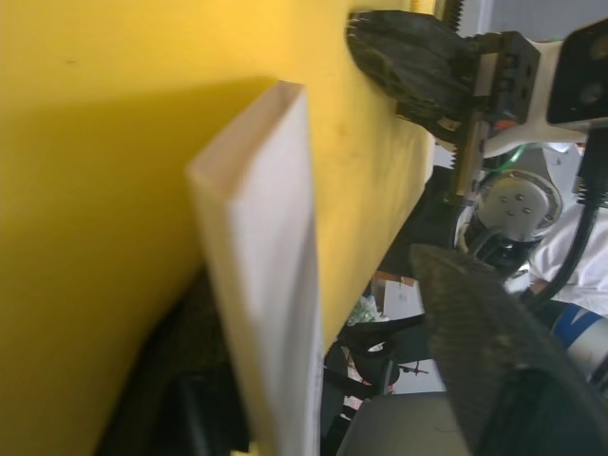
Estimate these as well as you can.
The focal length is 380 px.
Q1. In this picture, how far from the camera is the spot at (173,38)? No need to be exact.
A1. 6 centimeters

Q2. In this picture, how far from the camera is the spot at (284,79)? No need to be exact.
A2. 9 centimeters

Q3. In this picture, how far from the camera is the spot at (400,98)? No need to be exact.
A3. 16 centimeters

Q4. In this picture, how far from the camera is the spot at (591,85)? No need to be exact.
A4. 15 centimeters

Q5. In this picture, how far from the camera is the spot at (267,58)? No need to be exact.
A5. 8 centimeters

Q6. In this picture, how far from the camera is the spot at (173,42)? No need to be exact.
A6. 6 centimeters

